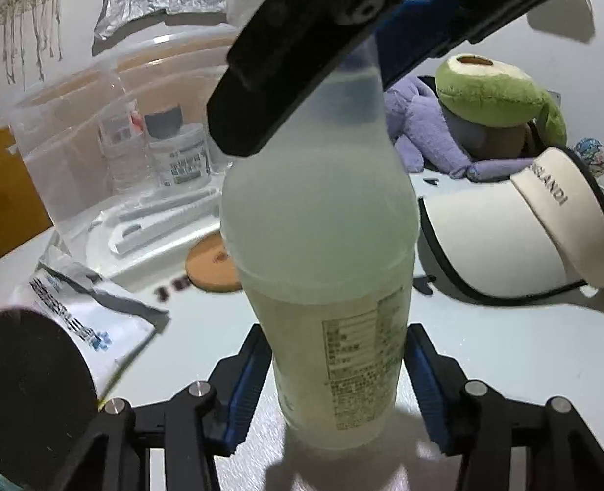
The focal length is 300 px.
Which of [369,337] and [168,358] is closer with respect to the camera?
[369,337]

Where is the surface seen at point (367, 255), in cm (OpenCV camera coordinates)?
(1.6, 0.2, 7.1)

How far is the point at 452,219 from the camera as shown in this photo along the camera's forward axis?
22.2 centimetres

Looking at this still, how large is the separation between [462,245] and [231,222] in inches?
7.62

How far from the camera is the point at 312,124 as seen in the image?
61 mm

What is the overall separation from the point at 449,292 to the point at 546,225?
10.0 centimetres

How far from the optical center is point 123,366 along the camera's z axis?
0.19 meters

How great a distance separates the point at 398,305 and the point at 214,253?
22.7 cm

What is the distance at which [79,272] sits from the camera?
245 millimetres

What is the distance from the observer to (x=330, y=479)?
0.12 m

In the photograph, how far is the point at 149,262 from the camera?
0.964 feet

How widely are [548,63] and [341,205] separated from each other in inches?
26.22

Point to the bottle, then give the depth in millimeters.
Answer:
[323, 231], 68 millimeters

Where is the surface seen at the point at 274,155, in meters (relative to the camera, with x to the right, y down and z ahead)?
(-0.007, -0.020, 0.065)

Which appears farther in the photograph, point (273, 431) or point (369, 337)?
point (273, 431)

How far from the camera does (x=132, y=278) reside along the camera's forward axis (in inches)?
10.80

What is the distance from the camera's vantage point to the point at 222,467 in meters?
0.13

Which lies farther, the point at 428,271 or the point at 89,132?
the point at 89,132
